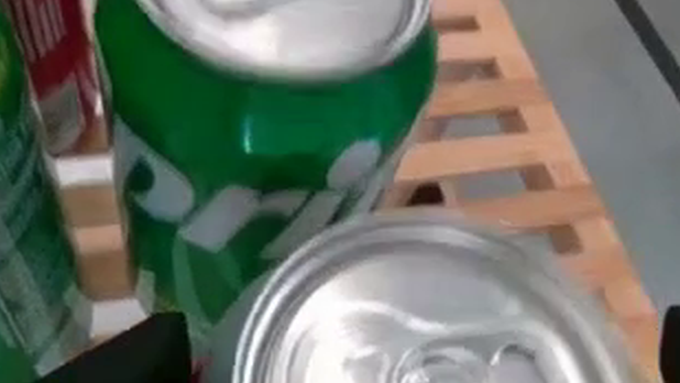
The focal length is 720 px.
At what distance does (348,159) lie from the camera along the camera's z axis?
0.421ft

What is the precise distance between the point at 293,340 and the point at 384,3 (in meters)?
0.06

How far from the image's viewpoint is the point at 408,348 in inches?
3.61

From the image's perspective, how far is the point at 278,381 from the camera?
86 mm

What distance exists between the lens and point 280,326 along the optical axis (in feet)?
0.30

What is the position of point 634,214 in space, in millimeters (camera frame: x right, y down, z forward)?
(635, 51, 1528)

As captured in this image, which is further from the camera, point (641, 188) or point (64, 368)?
point (641, 188)

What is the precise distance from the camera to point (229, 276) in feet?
0.51

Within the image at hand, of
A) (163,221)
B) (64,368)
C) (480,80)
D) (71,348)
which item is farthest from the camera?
(480,80)

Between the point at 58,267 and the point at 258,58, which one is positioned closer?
the point at 258,58

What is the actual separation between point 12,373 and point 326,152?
0.10 m

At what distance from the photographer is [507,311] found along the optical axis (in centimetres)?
9.7

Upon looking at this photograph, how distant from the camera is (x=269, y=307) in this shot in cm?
9.2

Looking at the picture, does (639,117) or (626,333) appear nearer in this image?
(626,333)

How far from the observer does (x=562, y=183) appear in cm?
27.3

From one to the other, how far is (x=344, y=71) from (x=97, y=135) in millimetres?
147

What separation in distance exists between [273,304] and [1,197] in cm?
5.9

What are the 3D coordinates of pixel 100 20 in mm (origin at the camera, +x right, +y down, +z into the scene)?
(-42, -30, 128)

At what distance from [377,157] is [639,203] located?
155.3 cm

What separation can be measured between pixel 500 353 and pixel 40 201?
0.302 ft

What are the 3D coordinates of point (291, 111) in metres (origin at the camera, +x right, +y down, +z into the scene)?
(-0.008, -0.013, 0.119)

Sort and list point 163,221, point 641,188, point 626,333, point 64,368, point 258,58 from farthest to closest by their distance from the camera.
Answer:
point 641,188 → point 626,333 → point 163,221 → point 258,58 → point 64,368

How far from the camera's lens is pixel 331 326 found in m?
0.09
